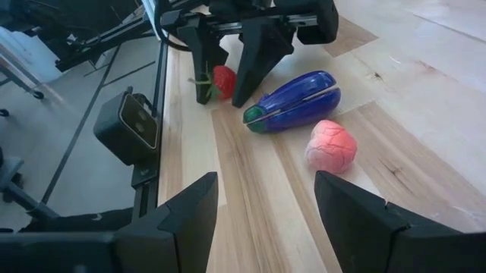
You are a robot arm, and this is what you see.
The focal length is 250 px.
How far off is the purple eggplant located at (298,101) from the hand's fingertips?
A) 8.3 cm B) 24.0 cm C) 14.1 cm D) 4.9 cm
A) 8.3 cm
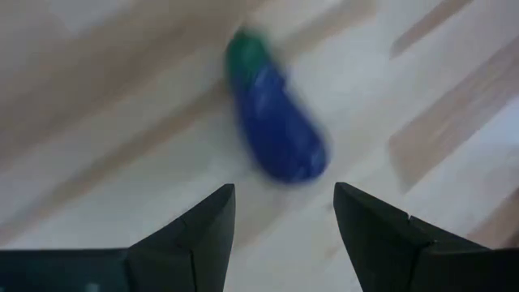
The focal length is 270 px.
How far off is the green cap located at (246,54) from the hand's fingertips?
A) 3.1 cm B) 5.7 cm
B) 5.7 cm
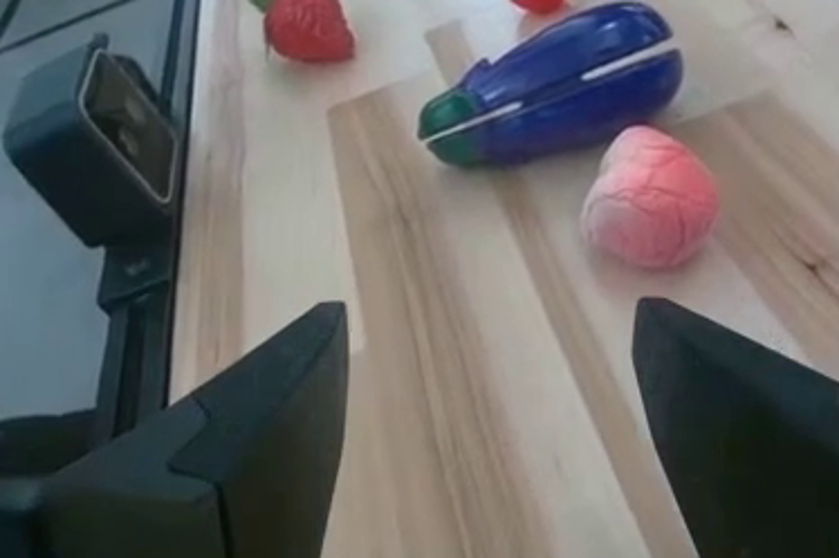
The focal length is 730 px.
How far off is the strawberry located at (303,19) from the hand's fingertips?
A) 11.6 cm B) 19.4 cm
B) 19.4 cm
